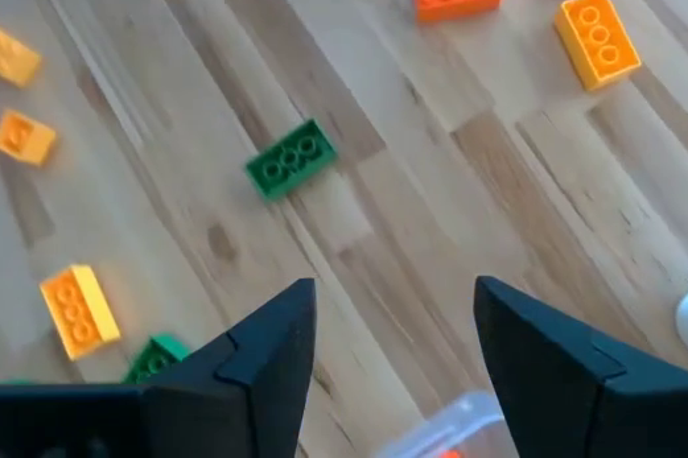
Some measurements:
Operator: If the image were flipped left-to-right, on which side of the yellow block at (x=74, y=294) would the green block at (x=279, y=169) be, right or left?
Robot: Left.
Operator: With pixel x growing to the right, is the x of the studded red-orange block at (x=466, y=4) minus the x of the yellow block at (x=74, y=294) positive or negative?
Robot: Positive.
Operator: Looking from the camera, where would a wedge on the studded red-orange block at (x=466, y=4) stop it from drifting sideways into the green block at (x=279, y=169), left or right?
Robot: Left.
